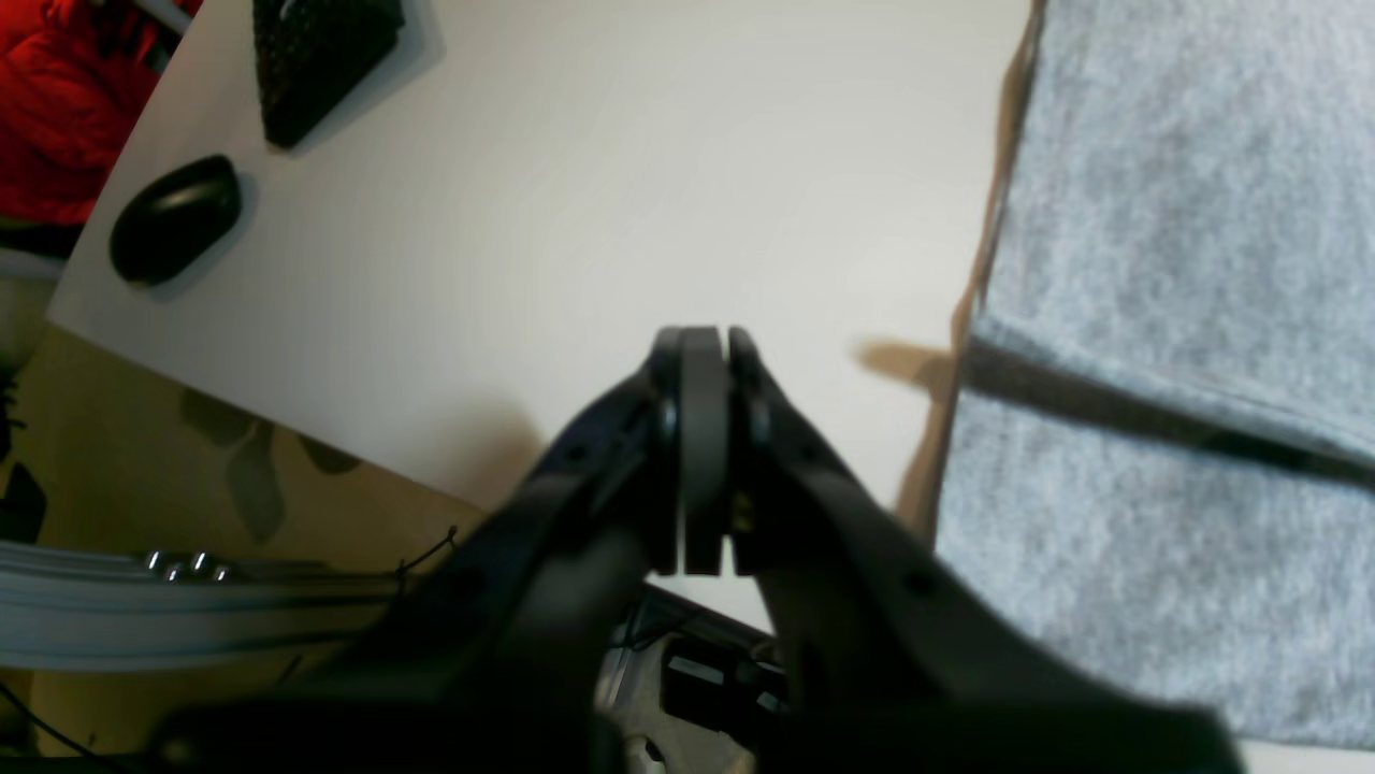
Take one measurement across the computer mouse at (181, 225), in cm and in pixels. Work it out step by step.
Actual size ≈ 6.3 cm
Edges: (148, 186), (202, 251)
Size in pixels = √((202 − 148)² + (251 − 186)²) = 85 px
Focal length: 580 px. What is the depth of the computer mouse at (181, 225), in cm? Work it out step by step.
Depth = focal length × actual size / size in pixels = 580 × 6.3 / 85 = 43.0 cm
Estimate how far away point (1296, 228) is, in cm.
16.1
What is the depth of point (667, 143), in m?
0.27
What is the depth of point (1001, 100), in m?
0.21
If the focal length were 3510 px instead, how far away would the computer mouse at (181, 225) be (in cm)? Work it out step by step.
Depth = focal length × actual size / size in pixels = 3510 × 6.3 / 85 = 260.2 cm
